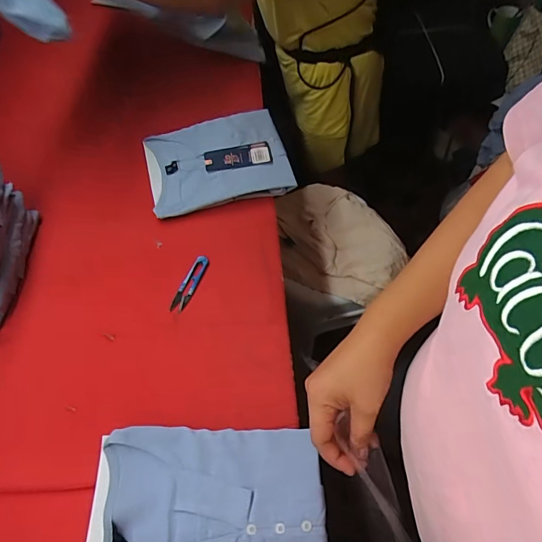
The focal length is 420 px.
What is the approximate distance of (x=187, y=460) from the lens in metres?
0.481

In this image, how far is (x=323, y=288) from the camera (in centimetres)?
88.9

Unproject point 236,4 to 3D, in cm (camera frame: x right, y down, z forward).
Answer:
(-6.1, -47.0, 73.8)

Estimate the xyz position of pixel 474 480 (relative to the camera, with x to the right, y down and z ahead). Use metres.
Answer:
(0.134, 0.137, 0.275)

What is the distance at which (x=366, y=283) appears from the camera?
34.23 inches

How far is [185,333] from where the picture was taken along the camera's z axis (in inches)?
24.24

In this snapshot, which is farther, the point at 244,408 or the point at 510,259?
the point at 244,408

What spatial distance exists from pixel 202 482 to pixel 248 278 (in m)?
0.299

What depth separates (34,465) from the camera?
1.676ft

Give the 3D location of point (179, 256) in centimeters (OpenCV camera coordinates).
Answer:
(-14.7, -2.4, 67.5)

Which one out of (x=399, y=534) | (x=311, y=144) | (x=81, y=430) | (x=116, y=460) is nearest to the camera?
(x=399, y=534)

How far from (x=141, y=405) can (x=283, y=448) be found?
0.204 meters

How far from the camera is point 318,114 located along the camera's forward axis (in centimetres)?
107.1

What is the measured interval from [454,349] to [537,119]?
0.215 metres

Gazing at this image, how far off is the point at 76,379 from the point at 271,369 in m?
0.266

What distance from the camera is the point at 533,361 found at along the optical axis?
0.703 feet

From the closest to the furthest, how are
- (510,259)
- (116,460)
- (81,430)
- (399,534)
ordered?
1. (510,259)
2. (399,534)
3. (116,460)
4. (81,430)

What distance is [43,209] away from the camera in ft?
2.668

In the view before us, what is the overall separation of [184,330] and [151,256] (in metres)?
0.141

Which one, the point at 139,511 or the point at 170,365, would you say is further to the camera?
the point at 170,365

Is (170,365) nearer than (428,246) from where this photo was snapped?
No

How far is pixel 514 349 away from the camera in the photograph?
0.734 ft

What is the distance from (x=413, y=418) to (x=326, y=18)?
0.886 m
